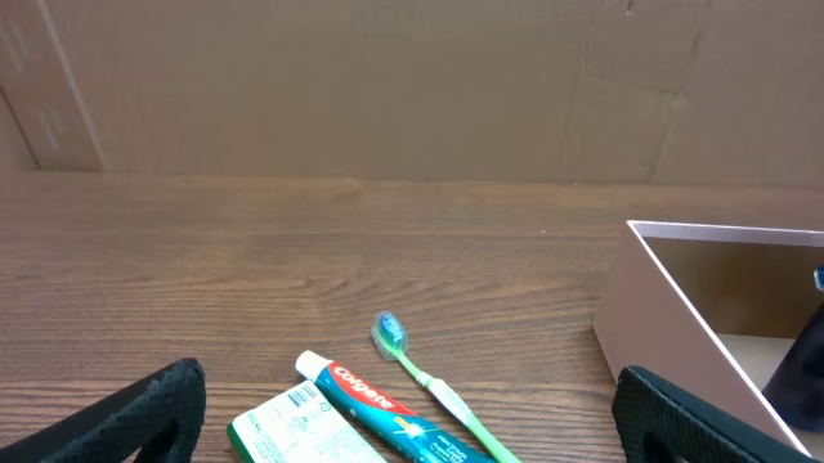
In this wrist-cam shot, is the box near <713, 297> on the left or the right side of the fingers?
right
